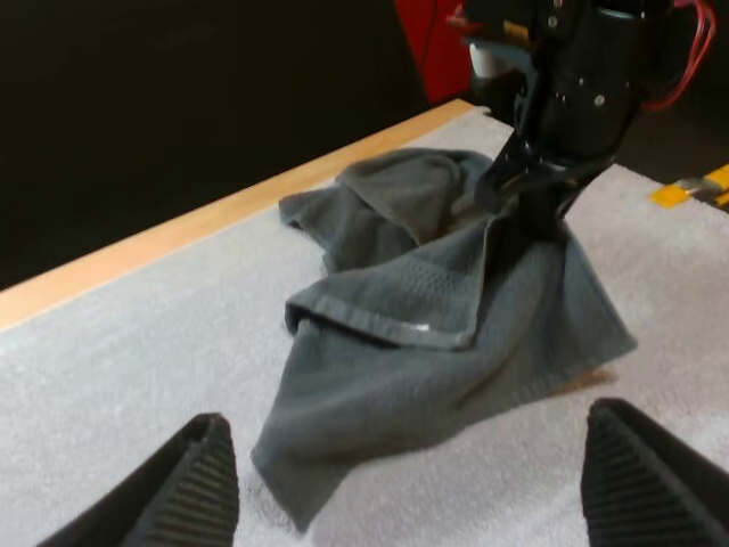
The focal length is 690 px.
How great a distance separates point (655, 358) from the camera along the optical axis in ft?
1.78

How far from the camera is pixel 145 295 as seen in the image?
626 mm

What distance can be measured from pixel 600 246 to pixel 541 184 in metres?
0.25

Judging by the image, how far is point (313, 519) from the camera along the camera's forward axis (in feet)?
1.48

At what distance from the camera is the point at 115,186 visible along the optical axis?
827 millimetres

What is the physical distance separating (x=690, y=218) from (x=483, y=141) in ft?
0.81

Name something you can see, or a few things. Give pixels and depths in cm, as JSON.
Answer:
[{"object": "towel", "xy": [433, 342], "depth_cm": 51.1}]

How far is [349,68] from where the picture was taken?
94.2cm

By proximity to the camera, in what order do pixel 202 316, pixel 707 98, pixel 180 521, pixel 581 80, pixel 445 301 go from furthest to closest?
1. pixel 707 98
2. pixel 202 316
3. pixel 445 301
4. pixel 581 80
5. pixel 180 521

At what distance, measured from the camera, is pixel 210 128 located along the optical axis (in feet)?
2.83

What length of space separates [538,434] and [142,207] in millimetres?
561

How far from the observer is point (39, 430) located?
1.694ft

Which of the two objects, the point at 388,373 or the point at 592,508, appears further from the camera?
the point at 388,373

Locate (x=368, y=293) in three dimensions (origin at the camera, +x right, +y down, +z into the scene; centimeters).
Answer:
(-0.9, 0.6, 55.1)

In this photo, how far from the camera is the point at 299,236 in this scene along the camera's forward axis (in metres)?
0.69

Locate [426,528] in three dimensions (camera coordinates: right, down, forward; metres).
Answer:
(0.030, 0.153, 0.442)

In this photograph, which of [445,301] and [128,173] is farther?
[128,173]

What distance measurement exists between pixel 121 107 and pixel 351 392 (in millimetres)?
506
